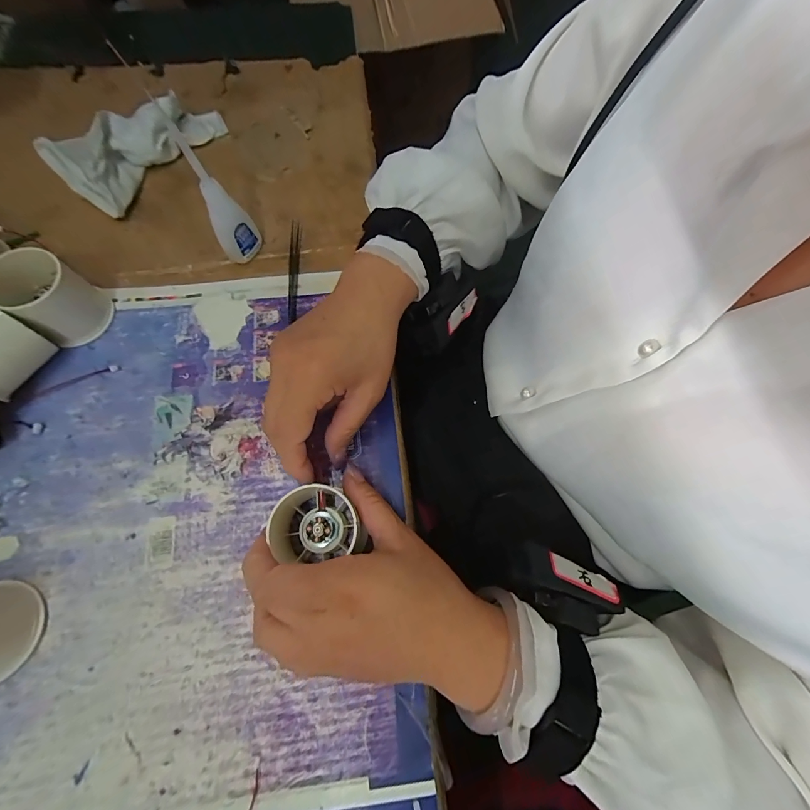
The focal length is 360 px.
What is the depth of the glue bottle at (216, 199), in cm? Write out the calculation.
Opposite edges: (109, 40), (236, 262)
Physical size: about 18.8 cm
Size in the image = sqrt((236 - 109)^2 + (262 - 40)^2) = 256 px
Distance = focal length * physical size / size in the image = 360 * 18.8 / 256 = 26.4 cm
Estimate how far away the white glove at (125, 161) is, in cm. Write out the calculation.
Opposite edges: (97, 207), (215, 111)
Physical size: about 14.4 cm
Size in the image = sqrt((215 - 97)^2 + (207 - 111)^2) = 152 px
Distance = focal length * physical size / size in the image = 360 * 14.4 / 152 = 34.1 cm
